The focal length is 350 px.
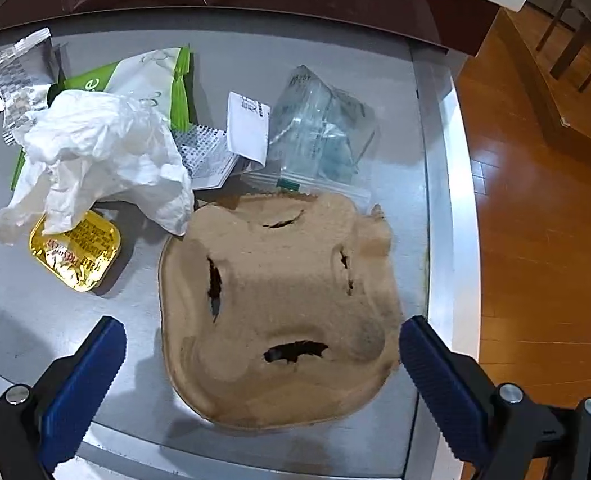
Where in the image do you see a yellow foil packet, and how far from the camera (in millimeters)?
(76, 252), 135 millimeters

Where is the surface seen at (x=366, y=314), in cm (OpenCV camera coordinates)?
(2.4, 2.5, 11.2)

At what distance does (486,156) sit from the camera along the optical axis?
1157 millimetres

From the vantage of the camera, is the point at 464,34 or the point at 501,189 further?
the point at 501,189

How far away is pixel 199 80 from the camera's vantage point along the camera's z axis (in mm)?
199

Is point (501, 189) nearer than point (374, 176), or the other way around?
point (374, 176)

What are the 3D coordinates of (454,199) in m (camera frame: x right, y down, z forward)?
(0.088, -0.022, 0.177)

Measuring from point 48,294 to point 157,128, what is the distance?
0.102 m

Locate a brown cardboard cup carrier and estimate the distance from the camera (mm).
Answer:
(282, 311), 106 mm

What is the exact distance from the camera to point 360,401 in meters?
0.137

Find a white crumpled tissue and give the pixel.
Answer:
(102, 153)

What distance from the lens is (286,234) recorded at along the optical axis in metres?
0.117

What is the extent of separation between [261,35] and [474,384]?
247mm

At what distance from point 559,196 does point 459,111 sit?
136.6 cm

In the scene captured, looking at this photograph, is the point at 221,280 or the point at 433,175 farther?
the point at 433,175

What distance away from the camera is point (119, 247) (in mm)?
142

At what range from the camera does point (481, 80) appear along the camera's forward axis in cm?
134.7

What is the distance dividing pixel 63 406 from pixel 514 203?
1356 millimetres

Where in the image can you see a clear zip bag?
(321, 131)

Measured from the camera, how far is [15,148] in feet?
0.558

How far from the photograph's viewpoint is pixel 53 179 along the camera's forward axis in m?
0.104
